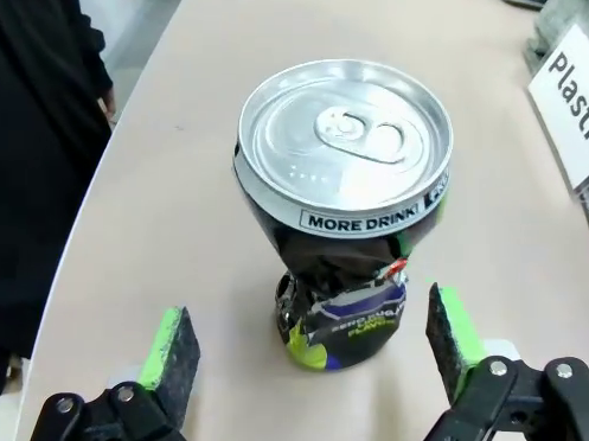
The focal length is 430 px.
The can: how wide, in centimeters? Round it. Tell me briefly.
5 centimeters
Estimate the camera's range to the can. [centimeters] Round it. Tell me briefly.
Roughly 10 centimeters.
